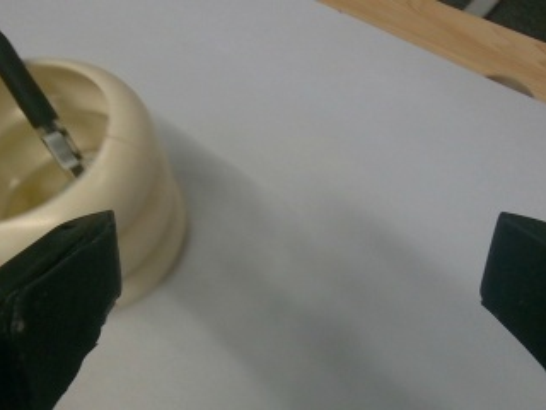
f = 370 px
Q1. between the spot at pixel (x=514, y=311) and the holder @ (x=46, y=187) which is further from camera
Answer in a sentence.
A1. Between the spot at pixel (x=514, y=311) and the holder @ (x=46, y=187), the greater distance from the camera belongs to the holder @ (x=46, y=187).

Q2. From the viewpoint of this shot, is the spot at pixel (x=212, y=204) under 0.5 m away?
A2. yep

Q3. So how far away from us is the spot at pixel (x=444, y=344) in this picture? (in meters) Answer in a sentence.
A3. Measured from the camera, the spot at pixel (x=444, y=344) is 0.198 m away.

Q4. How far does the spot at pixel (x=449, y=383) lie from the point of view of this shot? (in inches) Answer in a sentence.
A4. The spot at pixel (x=449, y=383) has a depth from the camera of 7.5 in.

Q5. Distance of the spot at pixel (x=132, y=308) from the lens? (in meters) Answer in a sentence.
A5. The spot at pixel (x=132, y=308) lies at roughly 0.205 m from the camera.

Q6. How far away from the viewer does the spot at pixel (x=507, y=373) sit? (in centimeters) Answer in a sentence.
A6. The spot at pixel (x=507, y=373) sits 19.2 cm from the camera.

